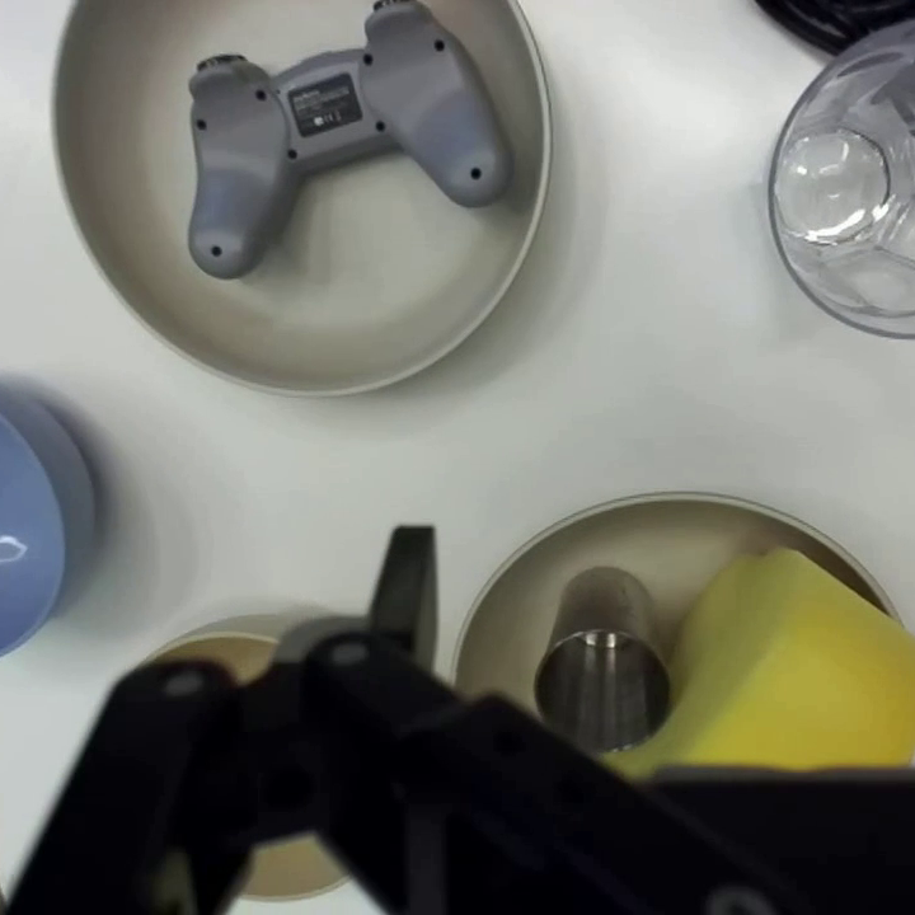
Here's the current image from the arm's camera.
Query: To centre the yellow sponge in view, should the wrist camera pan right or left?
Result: right
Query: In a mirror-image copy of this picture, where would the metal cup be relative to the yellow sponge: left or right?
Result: right
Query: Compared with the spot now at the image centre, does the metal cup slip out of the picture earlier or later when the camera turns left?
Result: earlier
